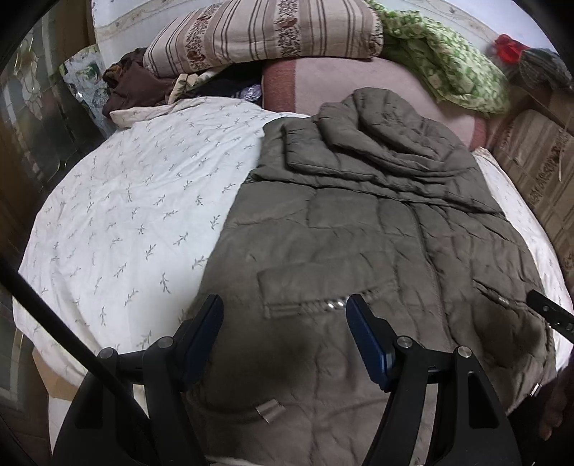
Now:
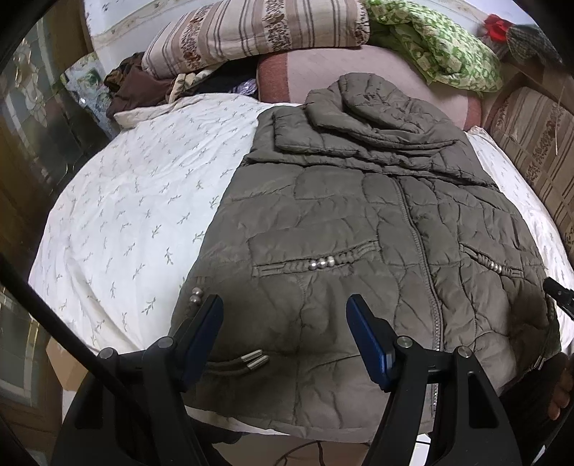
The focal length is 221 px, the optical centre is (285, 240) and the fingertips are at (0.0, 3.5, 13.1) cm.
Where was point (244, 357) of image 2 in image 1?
[258, 407]
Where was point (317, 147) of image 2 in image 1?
[332, 168]
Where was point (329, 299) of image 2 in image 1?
[348, 345]
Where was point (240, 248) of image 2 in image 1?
[249, 284]
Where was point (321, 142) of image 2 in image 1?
[336, 163]
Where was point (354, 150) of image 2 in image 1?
[371, 174]
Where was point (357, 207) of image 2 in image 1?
[375, 239]
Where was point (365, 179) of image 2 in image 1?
[380, 206]
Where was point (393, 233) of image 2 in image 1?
[411, 270]
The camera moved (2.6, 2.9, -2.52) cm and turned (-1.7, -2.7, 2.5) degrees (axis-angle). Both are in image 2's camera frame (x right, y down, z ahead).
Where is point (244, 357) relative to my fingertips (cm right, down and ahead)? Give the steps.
Match in image 1: (258, 407)
Lens distortion: too large to triangulate
Estimated depth ~ 15.9 cm
Right of the camera ~ -3.3 cm
Down from the camera ~ 9.5 cm
From the fingertips = (right, down, depth) - fingertips = (-3.3, 9.5, 15.9) - (0.0, 3.5, 13.1) = (-3.3, 6.0, 2.8) cm
Between the fingers? no
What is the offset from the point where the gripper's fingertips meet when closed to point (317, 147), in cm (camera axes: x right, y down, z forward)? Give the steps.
Match in image 1: (332, 168)
Lens distortion: small
Without the rotation = (332, 168) rotated by (1.7, 2.7, -2.5) degrees = (340, 158)
Parallax in x = 340 - 317 = 23 px
Pixels from centre = 340 - 285 = 55 px
Depth = (focal length * move right - pixels from centre * move ahead) / parallax = (221 * 2.6 - 55 * (-2.52)) / 23 = (574.6 - (-138.6)) / 23 = 713.2 / 23 = 31.0 cm
Right of the camera ~ 4.9 cm
Down from the camera ~ -13.9 cm
From the fingertips = (right, down, depth) - fingertips = (4.9, -13.9, 31.0) - (0.0, 3.5, 13.1) = (4.9, -17.4, 17.9) cm
Between the fingers? no
